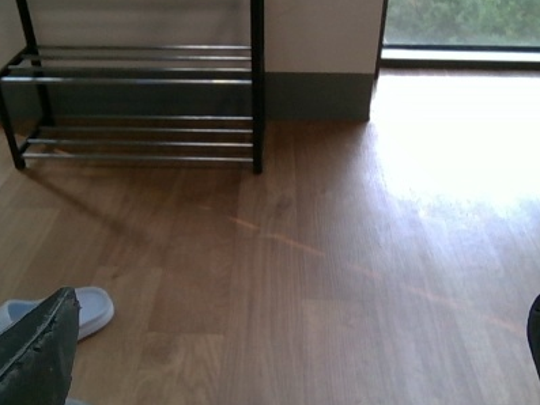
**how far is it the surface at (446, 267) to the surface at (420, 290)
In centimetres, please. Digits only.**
7.5

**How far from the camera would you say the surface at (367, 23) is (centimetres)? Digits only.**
112.8

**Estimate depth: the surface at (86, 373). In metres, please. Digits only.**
0.694

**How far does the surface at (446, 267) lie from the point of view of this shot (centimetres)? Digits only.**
86.8

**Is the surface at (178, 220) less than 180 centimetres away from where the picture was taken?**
Yes

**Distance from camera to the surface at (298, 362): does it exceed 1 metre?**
No

